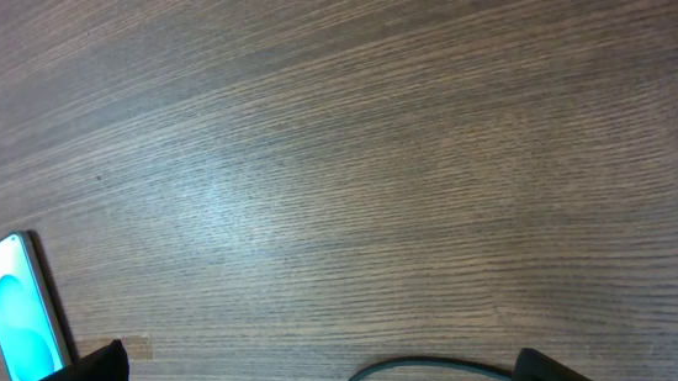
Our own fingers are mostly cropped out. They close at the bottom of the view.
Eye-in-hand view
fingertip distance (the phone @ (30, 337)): 302 mm.
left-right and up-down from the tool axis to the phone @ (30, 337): 219 mm left, 132 mm down.
